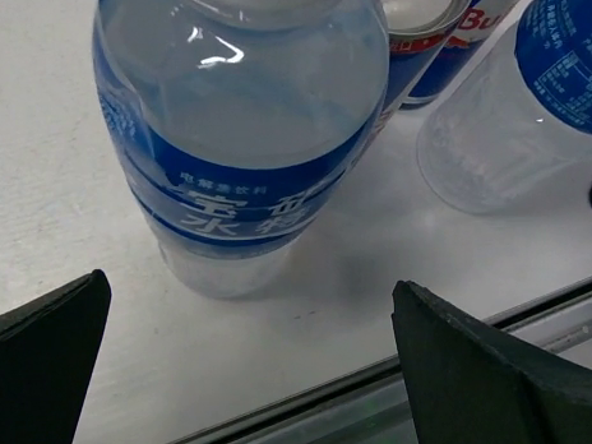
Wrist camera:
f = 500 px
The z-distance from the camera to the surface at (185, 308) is 24 centimetres.
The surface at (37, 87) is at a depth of 26 centimetres.
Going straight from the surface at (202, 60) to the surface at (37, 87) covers 21 centimetres.
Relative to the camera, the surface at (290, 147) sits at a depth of 9 centimetres.
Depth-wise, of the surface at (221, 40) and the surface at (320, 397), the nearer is the surface at (221, 40).
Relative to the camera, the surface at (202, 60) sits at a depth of 9 centimetres.
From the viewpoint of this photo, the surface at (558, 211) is 29 centimetres away.
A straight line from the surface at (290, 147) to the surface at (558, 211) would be 24 centimetres long.
